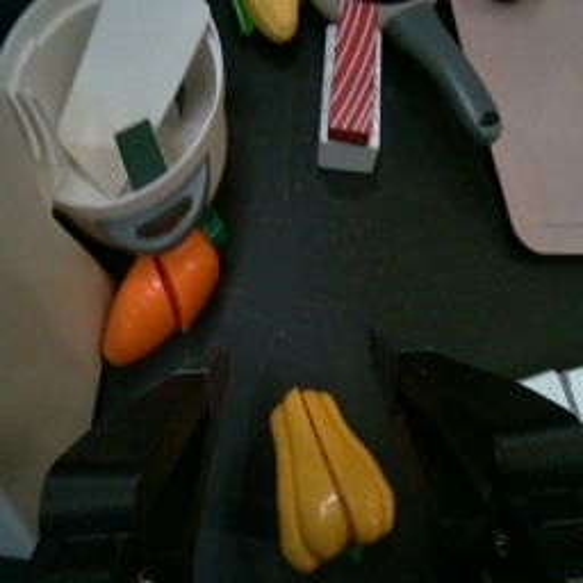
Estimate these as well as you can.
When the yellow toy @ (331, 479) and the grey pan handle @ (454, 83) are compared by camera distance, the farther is the grey pan handle.
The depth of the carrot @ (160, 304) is 182 millimetres.
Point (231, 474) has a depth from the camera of 189 millimetres.
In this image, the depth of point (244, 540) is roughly 182 millimetres.
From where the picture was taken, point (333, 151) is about 223 millimetres away.
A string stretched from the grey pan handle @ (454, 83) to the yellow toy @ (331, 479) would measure 188 millimetres.
